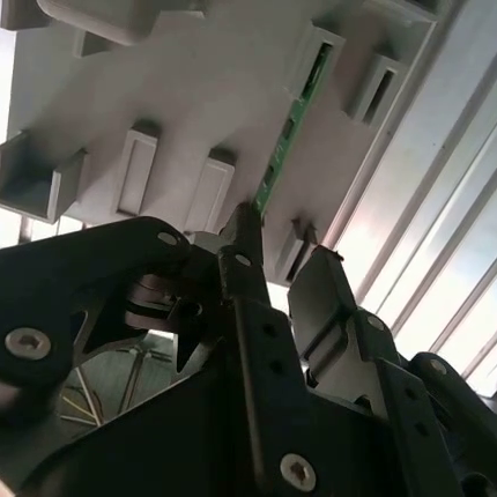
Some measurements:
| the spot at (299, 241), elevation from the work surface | 0.03 meters |
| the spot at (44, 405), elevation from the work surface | 0.23 meters |
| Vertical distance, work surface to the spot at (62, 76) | 0.00 meters |
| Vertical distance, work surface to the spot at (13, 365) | 0.23 meters |
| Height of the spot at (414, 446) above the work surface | 0.22 meters |
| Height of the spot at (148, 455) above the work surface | 0.23 meters |
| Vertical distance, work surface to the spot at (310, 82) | 0.02 meters |
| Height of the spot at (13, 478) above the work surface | 0.24 meters |
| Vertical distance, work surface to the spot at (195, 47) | 0.00 meters |
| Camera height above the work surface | 0.28 meters |
